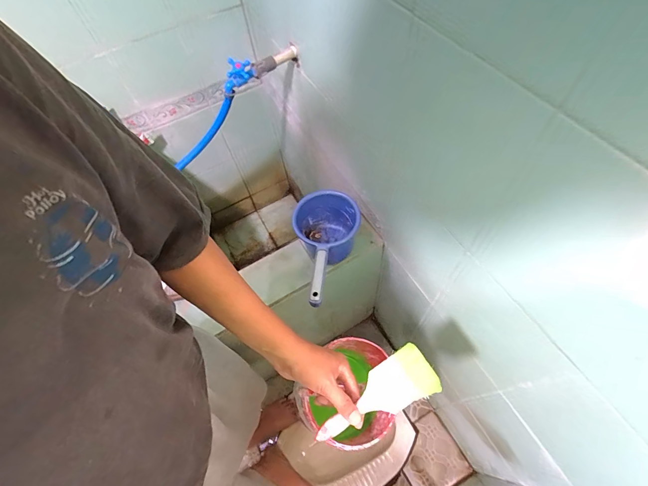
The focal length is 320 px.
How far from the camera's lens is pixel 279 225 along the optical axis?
1.64 m

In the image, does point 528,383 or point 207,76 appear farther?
point 207,76

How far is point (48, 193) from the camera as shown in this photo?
196 mm

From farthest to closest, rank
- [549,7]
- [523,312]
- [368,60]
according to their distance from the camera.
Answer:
[368,60]
[523,312]
[549,7]

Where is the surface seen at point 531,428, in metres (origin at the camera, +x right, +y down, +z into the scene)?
(0.378, 0.339, 0.589)

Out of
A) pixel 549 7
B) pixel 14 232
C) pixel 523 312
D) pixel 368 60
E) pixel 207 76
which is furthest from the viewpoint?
pixel 207 76

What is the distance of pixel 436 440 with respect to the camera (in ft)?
3.68

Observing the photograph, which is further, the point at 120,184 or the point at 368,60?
the point at 368,60

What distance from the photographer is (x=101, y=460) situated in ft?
0.74

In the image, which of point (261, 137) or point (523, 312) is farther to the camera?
point (261, 137)

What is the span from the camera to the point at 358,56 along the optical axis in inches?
22.41

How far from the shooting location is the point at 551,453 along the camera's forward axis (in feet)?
1.85

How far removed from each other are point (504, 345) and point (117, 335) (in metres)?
0.55

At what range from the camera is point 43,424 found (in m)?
0.18

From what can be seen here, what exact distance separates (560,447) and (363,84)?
0.71m

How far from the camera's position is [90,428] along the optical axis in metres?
0.21

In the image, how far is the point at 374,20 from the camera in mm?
469

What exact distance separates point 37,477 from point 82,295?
0.10 m

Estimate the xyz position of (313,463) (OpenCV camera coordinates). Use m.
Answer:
(-0.038, 0.777, 1.139)

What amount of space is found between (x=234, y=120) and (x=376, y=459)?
4.256 ft

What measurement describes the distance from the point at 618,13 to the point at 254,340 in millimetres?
475

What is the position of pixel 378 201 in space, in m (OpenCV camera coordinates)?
(0.123, -0.094, 0.727)

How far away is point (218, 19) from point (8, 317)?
1047 mm
